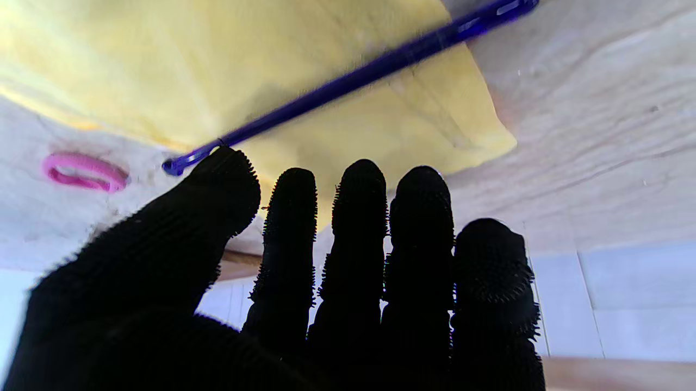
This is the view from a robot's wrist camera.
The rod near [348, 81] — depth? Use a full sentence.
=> From where the picture was taken, the rod near [348, 81] is about 101 millimeters away.
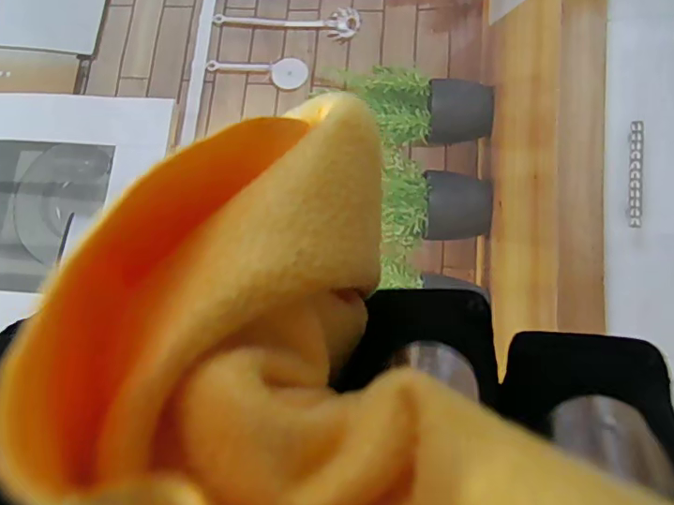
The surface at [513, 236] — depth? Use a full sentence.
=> From where the picture was taken, the surface at [513, 236] is about 388 millimeters away.
